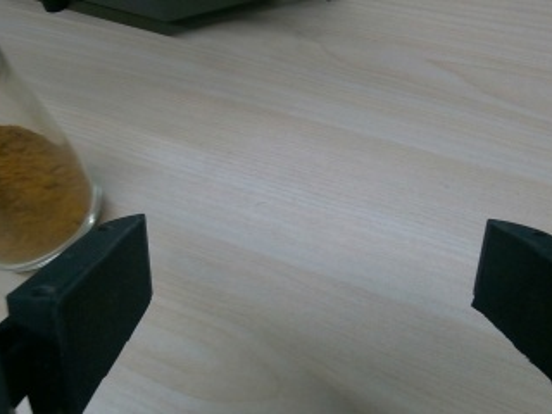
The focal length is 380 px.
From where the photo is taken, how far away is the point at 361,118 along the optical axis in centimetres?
23.7

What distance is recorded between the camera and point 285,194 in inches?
8.23

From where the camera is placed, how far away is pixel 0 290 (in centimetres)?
18.4

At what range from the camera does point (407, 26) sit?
0.939ft

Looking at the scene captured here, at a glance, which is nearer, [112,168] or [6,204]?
[6,204]

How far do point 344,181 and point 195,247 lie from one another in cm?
8.9

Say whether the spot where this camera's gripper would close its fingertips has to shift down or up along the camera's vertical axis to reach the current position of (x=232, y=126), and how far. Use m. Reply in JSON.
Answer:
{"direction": "up", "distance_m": 0.057}

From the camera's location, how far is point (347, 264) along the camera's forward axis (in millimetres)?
186

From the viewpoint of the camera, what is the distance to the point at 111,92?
256 mm

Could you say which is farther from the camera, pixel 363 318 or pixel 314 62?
pixel 314 62

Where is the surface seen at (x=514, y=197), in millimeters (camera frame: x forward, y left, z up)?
(205, -132, 5)

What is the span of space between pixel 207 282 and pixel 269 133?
0.326 feet

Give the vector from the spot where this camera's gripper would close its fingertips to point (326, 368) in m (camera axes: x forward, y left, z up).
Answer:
(0.050, -0.013, -0.064)

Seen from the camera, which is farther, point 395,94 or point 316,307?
point 395,94

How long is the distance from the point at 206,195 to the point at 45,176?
78mm

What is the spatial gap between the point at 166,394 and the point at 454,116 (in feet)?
0.735

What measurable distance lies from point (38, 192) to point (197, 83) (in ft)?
0.439

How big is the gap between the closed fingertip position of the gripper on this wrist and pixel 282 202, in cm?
9.4

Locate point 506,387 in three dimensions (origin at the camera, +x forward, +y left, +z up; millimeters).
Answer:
(157, -97, -76)

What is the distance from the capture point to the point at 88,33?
29.4 cm

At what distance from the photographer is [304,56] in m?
0.271

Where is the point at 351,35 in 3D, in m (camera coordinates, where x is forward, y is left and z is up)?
(0.284, -0.057, 0.131)

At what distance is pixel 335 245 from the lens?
0.630 feet

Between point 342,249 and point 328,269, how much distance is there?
0.014 metres

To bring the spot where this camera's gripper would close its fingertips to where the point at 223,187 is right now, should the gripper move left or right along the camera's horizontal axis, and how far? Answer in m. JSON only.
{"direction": "left", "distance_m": 0.039}
